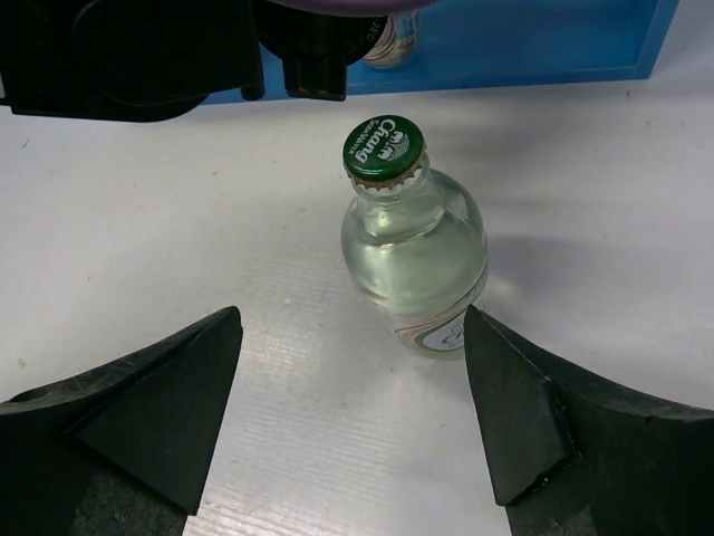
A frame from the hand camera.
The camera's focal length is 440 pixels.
From where the picture was taken, the green cap is about 0.142 m away.
In reality, the green cap is 0.027 m wide.
